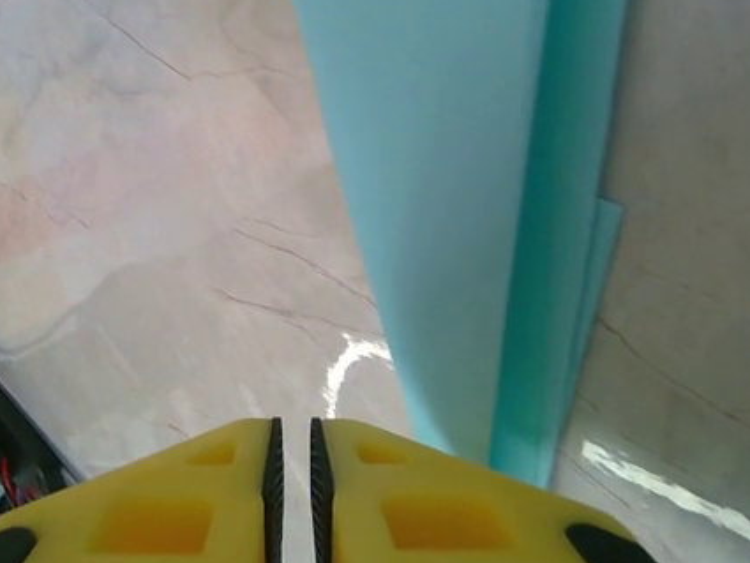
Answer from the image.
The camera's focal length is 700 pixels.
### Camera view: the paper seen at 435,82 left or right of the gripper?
Right.

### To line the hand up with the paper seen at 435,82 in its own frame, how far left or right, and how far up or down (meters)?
It's 0.018 meters to the right and 0.045 meters up.

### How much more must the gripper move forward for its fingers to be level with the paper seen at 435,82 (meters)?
Still 0.020 meters.

